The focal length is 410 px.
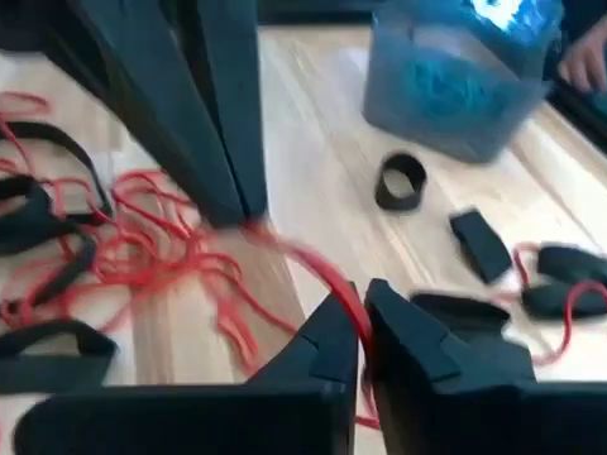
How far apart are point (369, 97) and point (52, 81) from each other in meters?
0.257

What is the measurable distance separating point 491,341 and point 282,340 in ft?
0.362

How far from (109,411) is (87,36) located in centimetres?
8.7

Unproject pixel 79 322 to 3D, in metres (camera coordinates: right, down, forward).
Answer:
(-0.104, 0.044, 0.195)

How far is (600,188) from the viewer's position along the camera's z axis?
327 millimetres

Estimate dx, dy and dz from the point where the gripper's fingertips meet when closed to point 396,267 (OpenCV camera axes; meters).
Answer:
(0.042, 0.006, 0.147)

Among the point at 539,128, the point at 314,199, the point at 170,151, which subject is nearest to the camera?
the point at 170,151

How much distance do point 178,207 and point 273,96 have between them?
14.9cm

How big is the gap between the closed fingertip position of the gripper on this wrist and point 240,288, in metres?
0.136

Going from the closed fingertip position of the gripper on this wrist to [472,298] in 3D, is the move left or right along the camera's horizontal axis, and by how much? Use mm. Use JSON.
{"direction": "right", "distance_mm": 77}

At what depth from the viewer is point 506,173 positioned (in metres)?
0.328

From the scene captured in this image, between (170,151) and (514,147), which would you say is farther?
(514,147)

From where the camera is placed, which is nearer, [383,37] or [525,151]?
[383,37]

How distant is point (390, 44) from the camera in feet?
0.976

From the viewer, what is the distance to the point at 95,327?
0.211m

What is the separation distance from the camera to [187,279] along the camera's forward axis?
0.235m

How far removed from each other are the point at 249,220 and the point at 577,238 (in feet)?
0.976

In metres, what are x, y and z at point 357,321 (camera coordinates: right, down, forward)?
(0.011, 0.019, 0.081)

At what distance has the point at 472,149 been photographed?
0.321 meters

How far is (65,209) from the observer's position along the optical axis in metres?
0.251

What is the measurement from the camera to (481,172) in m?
0.325

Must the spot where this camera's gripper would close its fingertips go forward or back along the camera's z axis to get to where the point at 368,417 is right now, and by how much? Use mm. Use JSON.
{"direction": "forward", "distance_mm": 87}

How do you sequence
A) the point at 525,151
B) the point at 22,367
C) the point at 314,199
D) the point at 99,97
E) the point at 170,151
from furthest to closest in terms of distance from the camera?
the point at 525,151 → the point at 314,199 → the point at 22,367 → the point at 99,97 → the point at 170,151

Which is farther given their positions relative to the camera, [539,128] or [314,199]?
[539,128]

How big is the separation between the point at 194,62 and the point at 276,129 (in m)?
0.253

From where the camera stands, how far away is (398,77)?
1.016ft

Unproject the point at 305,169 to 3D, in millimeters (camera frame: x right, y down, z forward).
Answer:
(2, -42, 304)
